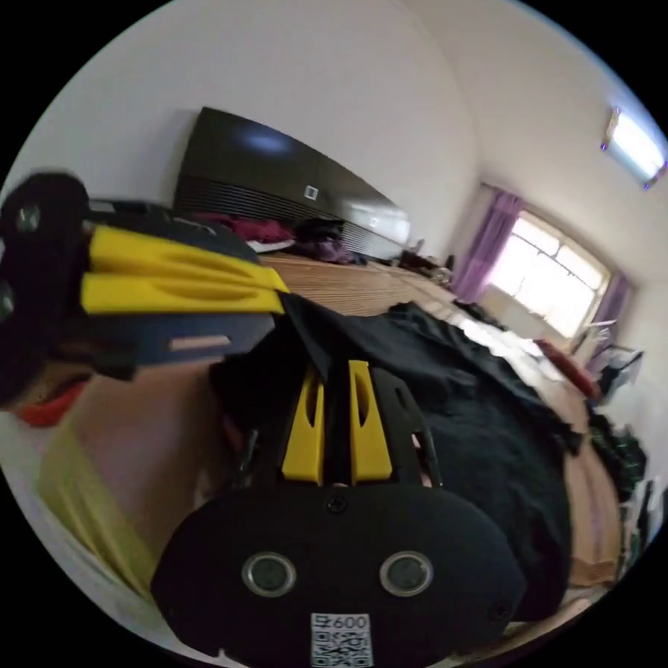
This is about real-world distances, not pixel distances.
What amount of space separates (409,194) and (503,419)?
274.3 cm

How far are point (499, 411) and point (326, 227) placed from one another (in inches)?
47.89

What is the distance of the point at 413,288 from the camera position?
1321 millimetres

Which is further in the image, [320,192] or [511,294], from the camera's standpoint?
[511,294]

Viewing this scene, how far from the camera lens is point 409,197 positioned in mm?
2251

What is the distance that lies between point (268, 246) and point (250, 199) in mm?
554

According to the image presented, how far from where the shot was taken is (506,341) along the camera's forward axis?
1235 millimetres

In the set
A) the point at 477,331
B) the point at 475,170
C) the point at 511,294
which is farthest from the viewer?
the point at 511,294

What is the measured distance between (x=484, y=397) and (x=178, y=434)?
2.054 ft

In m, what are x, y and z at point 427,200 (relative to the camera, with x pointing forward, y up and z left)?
(2.550, 1.989, -1.378)

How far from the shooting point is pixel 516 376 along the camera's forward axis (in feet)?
2.176

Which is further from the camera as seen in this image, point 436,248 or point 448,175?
point 436,248

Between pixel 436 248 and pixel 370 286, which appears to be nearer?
pixel 370 286

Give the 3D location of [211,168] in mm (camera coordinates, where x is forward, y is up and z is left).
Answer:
(801, 888, 665)

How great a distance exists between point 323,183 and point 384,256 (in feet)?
4.399

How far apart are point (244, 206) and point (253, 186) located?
13.7cm

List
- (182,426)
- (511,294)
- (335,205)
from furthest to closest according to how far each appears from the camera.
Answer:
(511,294)
(335,205)
(182,426)

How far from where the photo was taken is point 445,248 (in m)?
4.107

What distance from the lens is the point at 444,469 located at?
0.232 m

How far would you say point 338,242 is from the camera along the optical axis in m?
1.180

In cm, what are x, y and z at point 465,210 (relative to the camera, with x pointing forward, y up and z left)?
(382.0, 290.2, -306.7)

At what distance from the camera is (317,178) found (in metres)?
1.283

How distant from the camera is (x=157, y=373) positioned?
213mm
